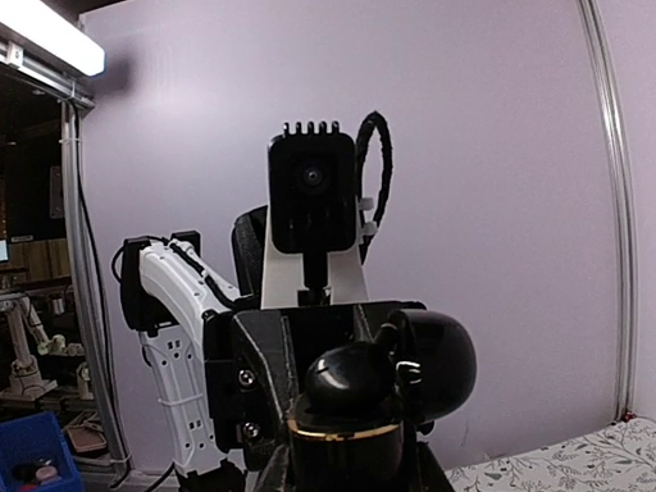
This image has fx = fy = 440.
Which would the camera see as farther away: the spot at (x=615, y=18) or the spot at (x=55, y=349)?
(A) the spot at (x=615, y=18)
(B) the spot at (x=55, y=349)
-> B
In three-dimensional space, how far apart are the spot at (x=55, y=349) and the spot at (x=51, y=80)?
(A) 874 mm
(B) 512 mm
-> A
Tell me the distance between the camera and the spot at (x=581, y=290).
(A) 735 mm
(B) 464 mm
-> A
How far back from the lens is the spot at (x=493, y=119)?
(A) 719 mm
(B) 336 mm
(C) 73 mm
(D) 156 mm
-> A
